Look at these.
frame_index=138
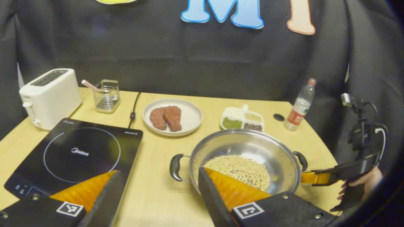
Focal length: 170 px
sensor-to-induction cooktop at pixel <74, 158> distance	29.8 centimeters
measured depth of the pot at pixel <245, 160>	43.9 centimeters
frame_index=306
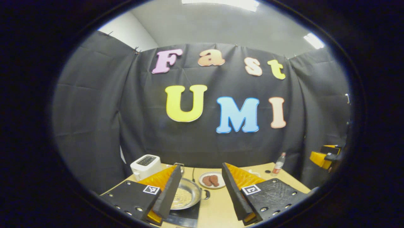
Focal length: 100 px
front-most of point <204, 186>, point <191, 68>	point <204, 186>
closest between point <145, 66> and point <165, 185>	point <165, 185>
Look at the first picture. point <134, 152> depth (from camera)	36.6 centimeters
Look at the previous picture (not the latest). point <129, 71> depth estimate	68.8 centimeters
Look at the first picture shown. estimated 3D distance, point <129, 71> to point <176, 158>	55.9 centimeters
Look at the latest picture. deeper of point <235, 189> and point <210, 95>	point <210, 95>
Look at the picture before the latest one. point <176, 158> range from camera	33.0 centimeters
